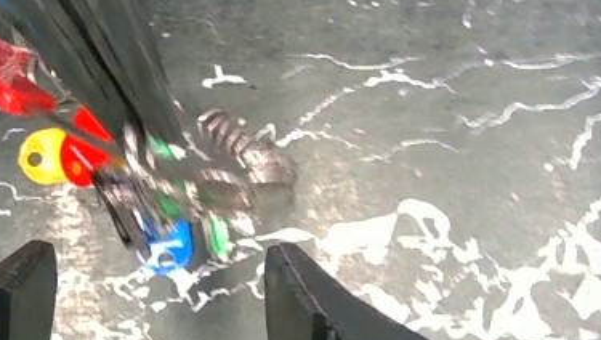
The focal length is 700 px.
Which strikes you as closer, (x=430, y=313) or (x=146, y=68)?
(x=146, y=68)

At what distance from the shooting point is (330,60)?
0.285m

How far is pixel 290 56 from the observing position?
28.3cm

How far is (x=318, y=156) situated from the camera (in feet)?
0.926

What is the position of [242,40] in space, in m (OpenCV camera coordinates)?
(-0.024, -0.052, 0.281)

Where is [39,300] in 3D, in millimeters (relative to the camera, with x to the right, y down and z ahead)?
(-49, 25, 125)

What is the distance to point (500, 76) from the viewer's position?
29.2 centimetres

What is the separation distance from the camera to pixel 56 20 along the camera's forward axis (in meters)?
0.119

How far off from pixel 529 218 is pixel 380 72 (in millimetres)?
82

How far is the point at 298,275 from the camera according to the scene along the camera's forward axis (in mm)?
117

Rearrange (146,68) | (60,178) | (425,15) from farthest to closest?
(425,15), (60,178), (146,68)

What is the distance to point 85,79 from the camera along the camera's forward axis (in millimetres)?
129

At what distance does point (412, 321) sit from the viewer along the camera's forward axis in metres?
0.283

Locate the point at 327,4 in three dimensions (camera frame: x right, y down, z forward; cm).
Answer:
(1.0, -6.7, 28.6)

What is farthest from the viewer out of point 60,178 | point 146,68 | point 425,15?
point 425,15

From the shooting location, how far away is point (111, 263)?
271 millimetres

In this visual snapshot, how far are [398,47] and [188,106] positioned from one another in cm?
8.7

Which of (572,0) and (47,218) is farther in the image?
(572,0)

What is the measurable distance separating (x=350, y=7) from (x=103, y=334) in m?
0.165

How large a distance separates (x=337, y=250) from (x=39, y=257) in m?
0.167
